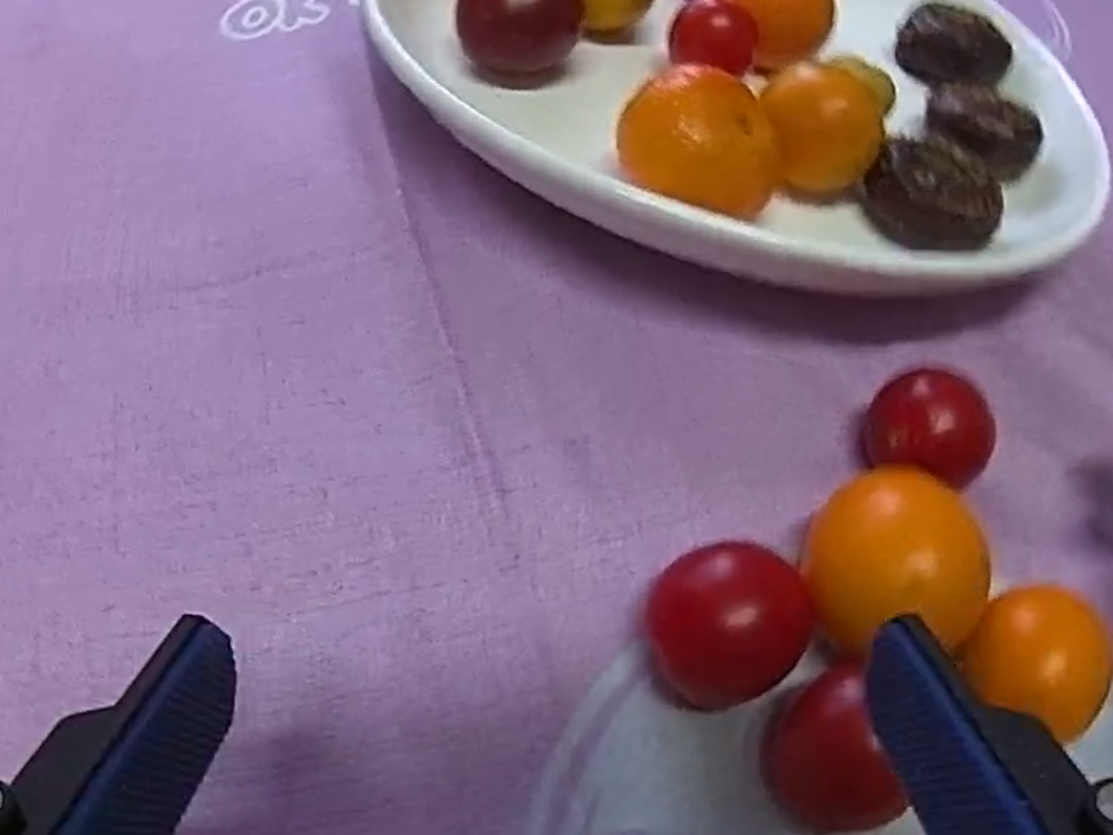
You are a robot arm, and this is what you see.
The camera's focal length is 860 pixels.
- the red tomato at x=727, y=609 z-depth: 142 mm
- width of the red tomato at x=727, y=609 in scene: 29 mm
